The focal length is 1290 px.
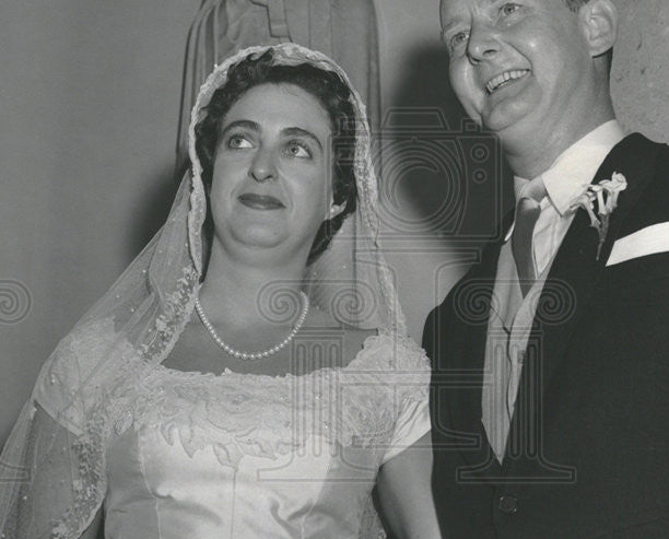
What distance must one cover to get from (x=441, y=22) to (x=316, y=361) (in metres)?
0.74

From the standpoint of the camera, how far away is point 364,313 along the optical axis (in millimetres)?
2597

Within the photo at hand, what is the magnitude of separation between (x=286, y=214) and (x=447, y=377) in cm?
46

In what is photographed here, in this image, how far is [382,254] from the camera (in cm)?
262

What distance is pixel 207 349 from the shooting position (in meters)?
2.55

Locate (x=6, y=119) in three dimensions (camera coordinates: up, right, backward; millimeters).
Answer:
(314, -690, -2778)

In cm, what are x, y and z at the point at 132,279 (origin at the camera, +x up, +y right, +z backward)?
(-2, -41, -264)

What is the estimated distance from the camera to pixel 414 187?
2646 millimetres

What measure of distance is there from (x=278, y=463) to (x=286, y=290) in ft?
1.14

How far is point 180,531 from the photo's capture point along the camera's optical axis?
245 centimetres

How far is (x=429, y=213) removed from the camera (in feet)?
8.66

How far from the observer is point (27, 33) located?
2801 mm

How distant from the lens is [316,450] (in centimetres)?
250

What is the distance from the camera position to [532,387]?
8.10 ft

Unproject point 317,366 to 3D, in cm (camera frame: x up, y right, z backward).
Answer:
(-19, -3, -256)

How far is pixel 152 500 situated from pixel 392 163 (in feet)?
2.71

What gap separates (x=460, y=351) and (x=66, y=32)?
1078 millimetres

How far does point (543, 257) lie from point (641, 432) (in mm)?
394
